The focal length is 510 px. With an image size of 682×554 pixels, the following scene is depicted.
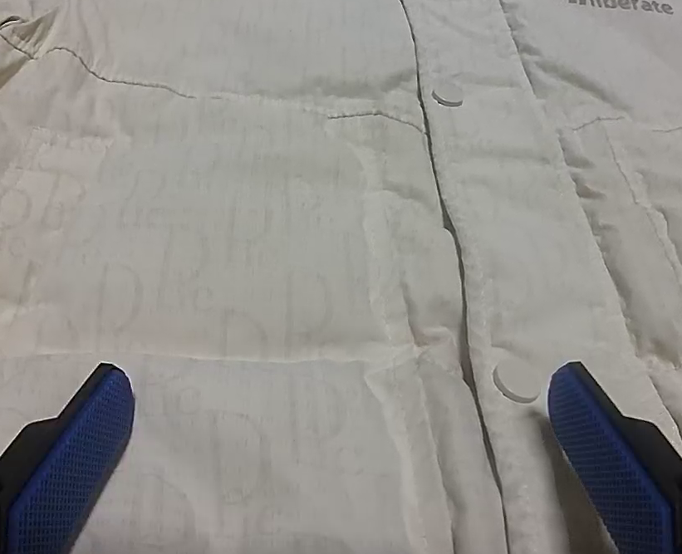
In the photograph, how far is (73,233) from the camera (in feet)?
0.515

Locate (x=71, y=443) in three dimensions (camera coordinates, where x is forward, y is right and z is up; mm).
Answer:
(86, -52, -34)

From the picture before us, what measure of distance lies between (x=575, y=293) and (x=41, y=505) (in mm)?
159

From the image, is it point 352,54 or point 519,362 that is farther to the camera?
point 352,54

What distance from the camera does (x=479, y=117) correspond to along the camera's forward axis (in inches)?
8.43

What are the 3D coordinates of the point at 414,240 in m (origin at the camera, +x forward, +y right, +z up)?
(0.173, 0.025, 0.012)

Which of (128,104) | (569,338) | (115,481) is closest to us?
(115,481)

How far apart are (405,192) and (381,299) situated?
53mm

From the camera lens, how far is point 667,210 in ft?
0.595

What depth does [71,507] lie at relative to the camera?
0.273ft

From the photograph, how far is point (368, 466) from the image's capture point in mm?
119

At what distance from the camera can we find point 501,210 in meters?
0.182

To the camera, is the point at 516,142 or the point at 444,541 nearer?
the point at 444,541

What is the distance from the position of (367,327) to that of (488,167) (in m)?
0.092

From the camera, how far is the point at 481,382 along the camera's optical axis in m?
0.136

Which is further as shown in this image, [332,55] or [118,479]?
[332,55]

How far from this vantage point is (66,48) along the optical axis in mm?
206

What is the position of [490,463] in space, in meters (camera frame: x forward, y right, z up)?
(0.123, 0.038, -0.049)

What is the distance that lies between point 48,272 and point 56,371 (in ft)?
0.126

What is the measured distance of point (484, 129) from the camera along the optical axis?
0.688 feet

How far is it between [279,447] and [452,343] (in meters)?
0.059

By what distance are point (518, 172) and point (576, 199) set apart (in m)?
0.026

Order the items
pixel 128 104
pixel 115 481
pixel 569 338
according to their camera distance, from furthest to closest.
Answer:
pixel 128 104 > pixel 569 338 > pixel 115 481
